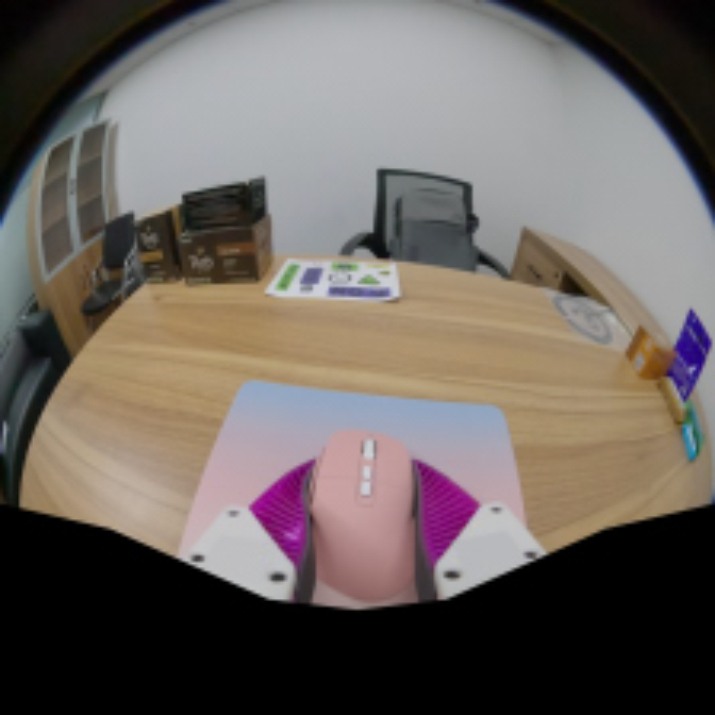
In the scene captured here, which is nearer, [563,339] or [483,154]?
[563,339]

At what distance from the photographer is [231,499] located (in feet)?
0.57

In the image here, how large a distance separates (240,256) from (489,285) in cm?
44.4

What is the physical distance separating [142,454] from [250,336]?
0.19 meters

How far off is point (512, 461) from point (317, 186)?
63.68 inches

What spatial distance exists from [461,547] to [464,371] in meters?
0.24

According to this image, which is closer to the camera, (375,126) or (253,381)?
(253,381)

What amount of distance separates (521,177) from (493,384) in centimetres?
162.0

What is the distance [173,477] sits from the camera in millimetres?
181

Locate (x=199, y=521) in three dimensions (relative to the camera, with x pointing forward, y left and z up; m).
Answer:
(0.155, 0.119, -0.124)

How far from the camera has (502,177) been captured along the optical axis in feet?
3.91

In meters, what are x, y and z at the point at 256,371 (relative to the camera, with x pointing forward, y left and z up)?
(0.282, 0.107, -0.016)

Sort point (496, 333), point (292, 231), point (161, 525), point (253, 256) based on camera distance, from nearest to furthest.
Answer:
1. point (161, 525)
2. point (496, 333)
3. point (253, 256)
4. point (292, 231)

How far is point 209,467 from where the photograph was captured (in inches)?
7.61

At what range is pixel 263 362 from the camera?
0.29 metres

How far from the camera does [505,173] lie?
1.18m

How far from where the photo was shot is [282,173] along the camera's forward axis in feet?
4.33

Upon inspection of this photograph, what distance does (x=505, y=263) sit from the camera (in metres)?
1.54

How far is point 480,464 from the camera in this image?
0.21 metres

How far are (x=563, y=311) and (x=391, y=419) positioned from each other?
442 mm

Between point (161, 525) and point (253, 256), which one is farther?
point (253, 256)

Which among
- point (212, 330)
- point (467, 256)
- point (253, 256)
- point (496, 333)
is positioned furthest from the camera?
point (467, 256)

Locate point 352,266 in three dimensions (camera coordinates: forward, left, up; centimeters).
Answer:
(48.7, 0.9, 16.3)
